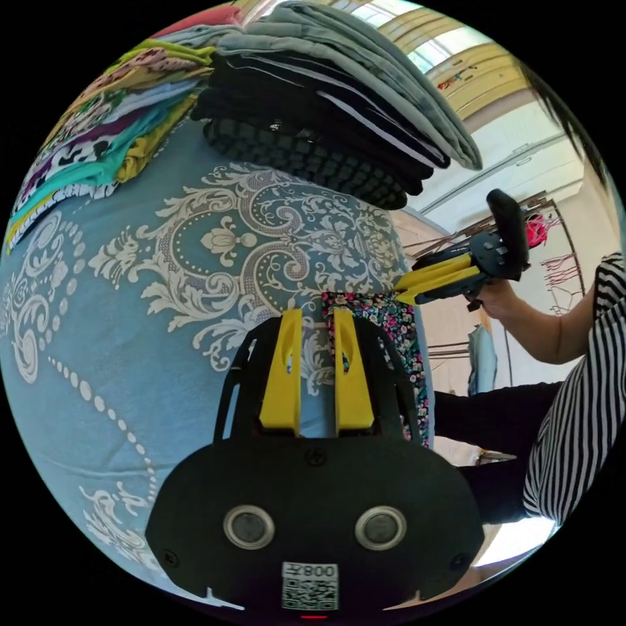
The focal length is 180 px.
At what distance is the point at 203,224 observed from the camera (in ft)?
0.731

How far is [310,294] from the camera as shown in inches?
11.48

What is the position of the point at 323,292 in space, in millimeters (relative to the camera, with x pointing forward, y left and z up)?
(295, -10, 43)

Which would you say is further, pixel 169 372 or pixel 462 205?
pixel 462 205

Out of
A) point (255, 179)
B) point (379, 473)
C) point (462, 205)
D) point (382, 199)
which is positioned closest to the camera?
point (379, 473)

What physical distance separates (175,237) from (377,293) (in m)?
0.363

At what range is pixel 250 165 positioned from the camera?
277 millimetres

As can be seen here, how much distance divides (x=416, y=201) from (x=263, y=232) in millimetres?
2392

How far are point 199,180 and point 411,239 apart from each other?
223.4 centimetres

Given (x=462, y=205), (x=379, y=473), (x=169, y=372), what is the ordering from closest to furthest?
1. (x=379, y=473)
2. (x=169, y=372)
3. (x=462, y=205)

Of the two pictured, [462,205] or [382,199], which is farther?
[462,205]

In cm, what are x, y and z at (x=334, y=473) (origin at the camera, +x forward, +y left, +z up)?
(4.2, -0.5, -4.6)

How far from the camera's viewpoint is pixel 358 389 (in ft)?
0.243

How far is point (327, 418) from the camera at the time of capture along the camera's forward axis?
0.878 ft

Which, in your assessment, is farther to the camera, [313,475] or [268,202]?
[268,202]

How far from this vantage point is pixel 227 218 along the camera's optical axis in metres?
0.244

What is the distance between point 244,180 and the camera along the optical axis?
265mm

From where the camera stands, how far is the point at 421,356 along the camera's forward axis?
38.1cm

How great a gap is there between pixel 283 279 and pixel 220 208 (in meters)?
0.161

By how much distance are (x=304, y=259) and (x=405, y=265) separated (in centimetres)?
28.2

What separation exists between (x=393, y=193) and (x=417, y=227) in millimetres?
2194

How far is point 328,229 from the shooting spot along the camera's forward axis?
0.335 m

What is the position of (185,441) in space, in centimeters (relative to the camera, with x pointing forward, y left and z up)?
(16.7, 17.1, -15.9)
